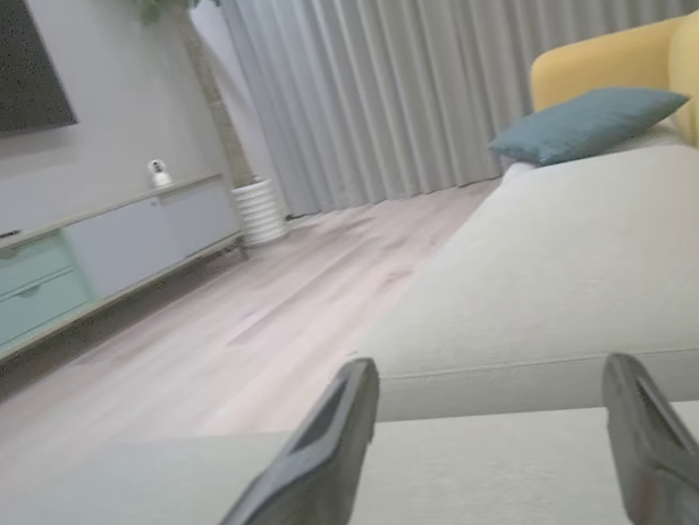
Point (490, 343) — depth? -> About 60.0 cm
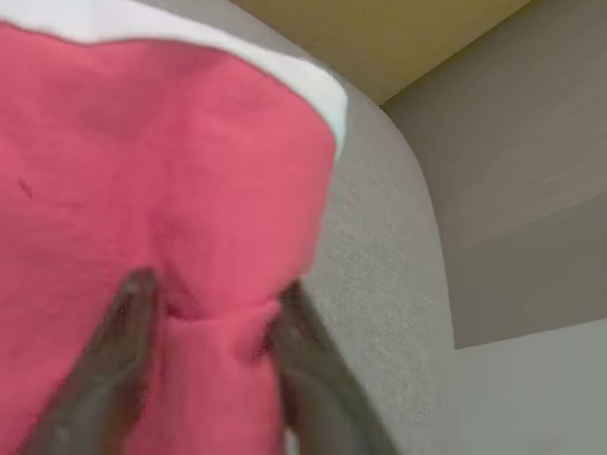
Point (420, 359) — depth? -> About 34.3 cm
